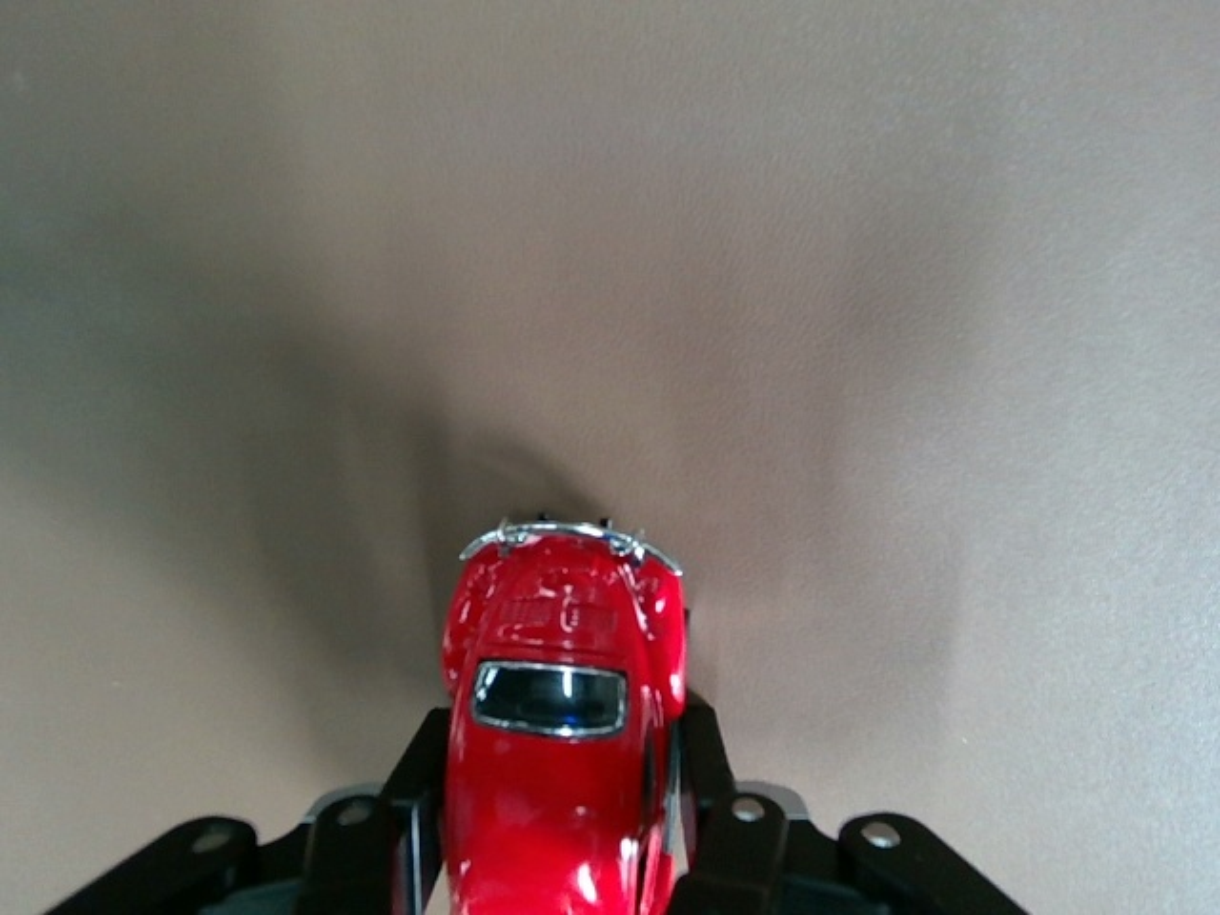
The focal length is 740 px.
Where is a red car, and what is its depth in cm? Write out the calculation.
Location: (565, 630)
Edge pixels: (452, 717), (677, 717)
Span in the image = 677 - 452 = 225 px
Physical span ≈ 4.3 cm
Distance = focal length × physical span / span in the image = 740 × 4.3 / 225 = 14.1 cm
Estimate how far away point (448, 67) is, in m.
0.129
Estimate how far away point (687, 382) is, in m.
0.138
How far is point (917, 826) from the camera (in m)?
0.109
